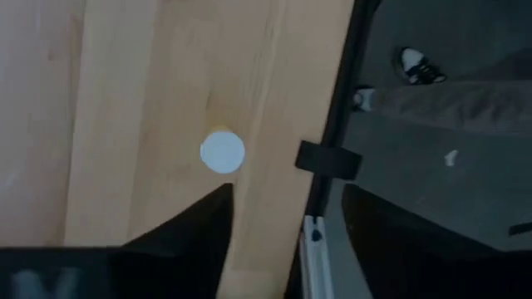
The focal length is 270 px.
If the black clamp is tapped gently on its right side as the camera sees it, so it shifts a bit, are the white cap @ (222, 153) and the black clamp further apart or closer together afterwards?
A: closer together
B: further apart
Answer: A: closer together
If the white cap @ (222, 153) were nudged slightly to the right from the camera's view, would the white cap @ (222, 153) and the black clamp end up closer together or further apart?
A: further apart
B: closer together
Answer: B: closer together
